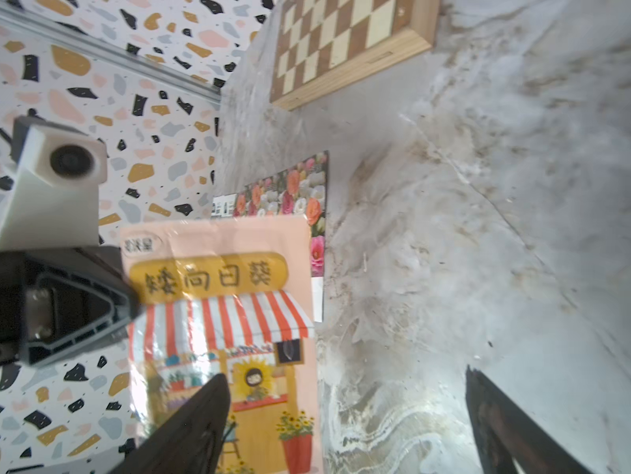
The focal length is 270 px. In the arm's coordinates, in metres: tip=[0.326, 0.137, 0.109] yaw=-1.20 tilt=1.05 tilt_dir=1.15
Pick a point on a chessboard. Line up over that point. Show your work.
Chessboard: pixel (341, 40)
Going straight down, the gripper lands at: (475, 352)
Gap right in the image ~ -0.078 m
Gap up in the image ~ 0.235 m
Image right, in the arm's axes = (cos(yaw), sin(yaw)) = (cos(-1.20), sin(-1.20)) = (0.362, -0.932)
Image up, in the arm's axes = (-sin(yaw), cos(yaw)) = (0.932, 0.362)
Move = gap right * image right + gap up * image up = -0.078 * (0.362, -0.932) + 0.235 * (0.932, 0.362) = (0.191, 0.158) m
New position = tip + move = (0.326, 0.137) + (0.191, 0.158) = (0.517, 0.295) m
Distance to move = sqrt(0.191**2 + 0.158**2) = 0.248 m
Already lined up (within 0.02 m)? 0.248 >= 0.02, so no
